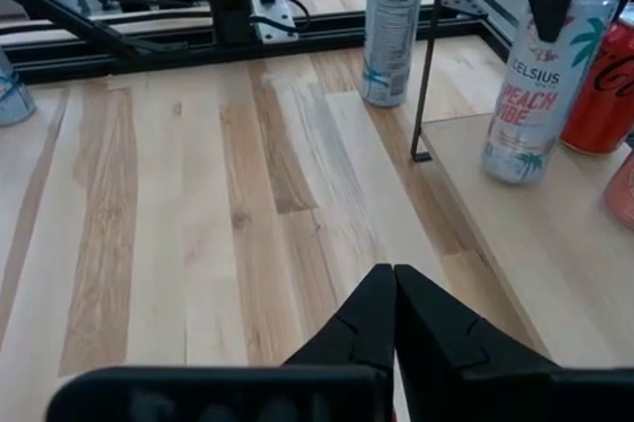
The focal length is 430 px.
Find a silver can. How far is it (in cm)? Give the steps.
Position in the image: (549, 67)
Endpoints: (507, 63), (576, 94)
Apparent size = √((576 − 507)² + (94 − 63)²) = 76 px
Physical size ≈ 5.5 cm
Distance = focal length × physical size ÷ apparent size = 430 × 5.5 ÷ 76 = 31.1 cm
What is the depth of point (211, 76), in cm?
55.7
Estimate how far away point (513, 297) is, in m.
0.31
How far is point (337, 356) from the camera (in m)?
0.06
